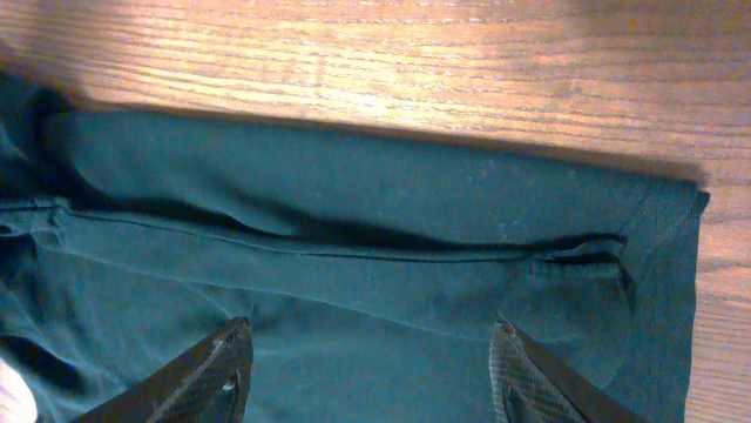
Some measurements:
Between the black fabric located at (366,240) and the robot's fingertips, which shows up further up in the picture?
the black fabric located at (366,240)
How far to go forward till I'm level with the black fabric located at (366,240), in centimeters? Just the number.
14.5
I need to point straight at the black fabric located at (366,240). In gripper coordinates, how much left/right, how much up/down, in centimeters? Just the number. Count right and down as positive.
(-0.4, 4.9)
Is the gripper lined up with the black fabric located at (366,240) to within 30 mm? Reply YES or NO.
NO
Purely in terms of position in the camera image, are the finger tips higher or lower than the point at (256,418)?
higher
